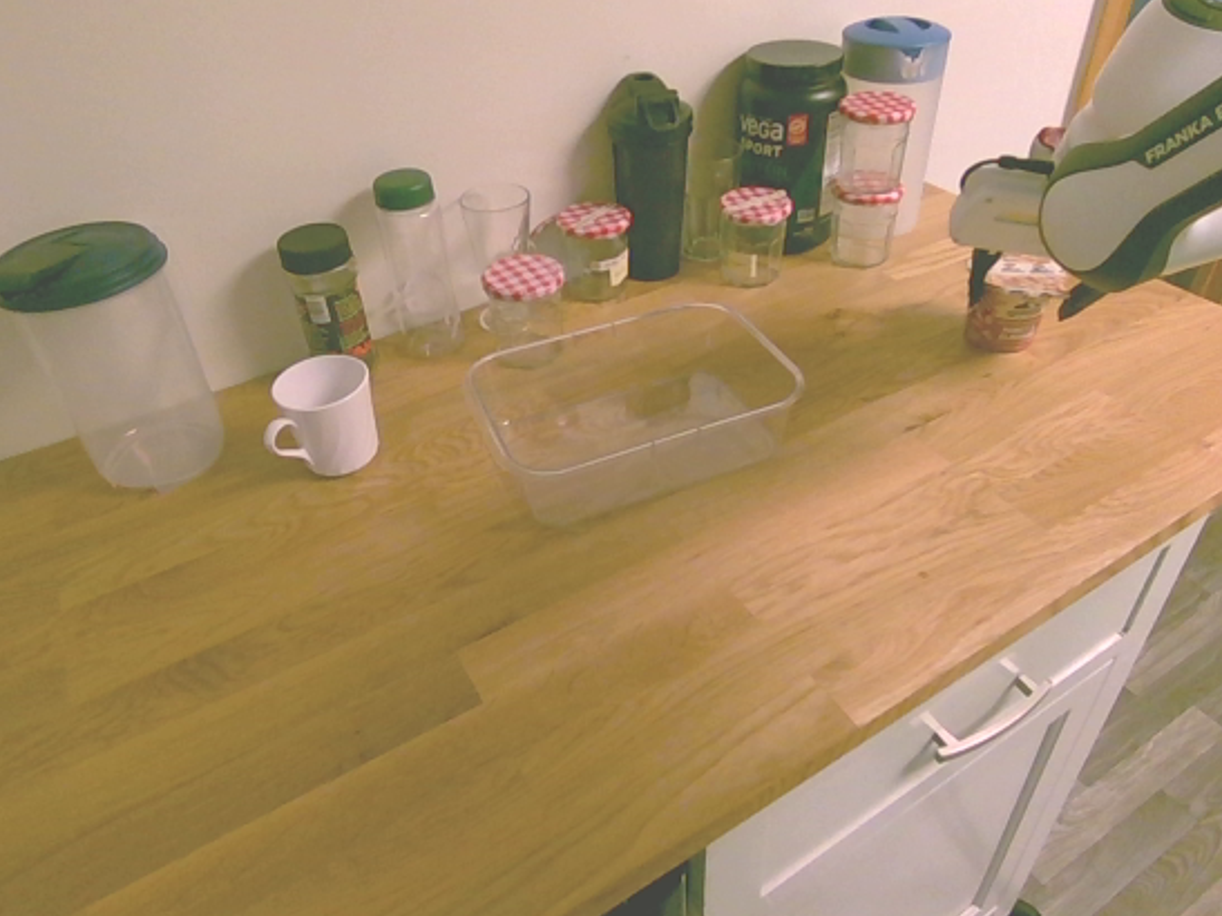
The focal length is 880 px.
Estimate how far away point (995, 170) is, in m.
0.722
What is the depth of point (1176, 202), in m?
0.503
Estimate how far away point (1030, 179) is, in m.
0.721
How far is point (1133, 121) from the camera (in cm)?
61.4
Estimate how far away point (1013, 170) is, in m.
0.720
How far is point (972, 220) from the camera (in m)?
0.754
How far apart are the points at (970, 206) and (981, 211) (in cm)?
1.0
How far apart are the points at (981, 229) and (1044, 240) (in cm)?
16.9
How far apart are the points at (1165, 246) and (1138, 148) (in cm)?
6.6
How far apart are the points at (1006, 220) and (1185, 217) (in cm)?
24.0
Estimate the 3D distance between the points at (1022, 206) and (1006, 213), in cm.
1.5
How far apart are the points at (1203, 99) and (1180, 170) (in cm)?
3.9
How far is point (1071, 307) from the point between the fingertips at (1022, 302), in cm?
4.3
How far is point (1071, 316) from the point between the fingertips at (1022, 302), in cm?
4.5
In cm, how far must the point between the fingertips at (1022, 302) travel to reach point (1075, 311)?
4.8
